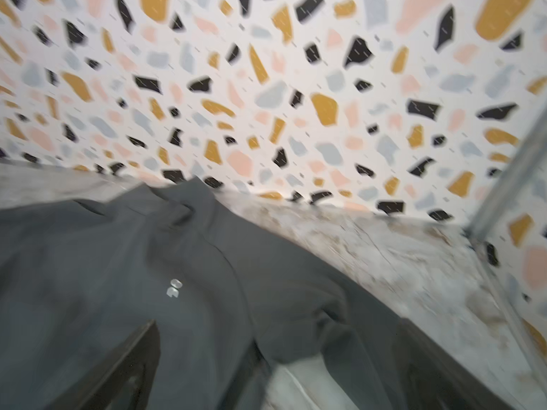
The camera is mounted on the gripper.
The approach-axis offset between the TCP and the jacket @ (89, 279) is 204 mm.
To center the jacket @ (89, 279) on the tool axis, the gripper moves 275 mm to the left and 175 mm down.
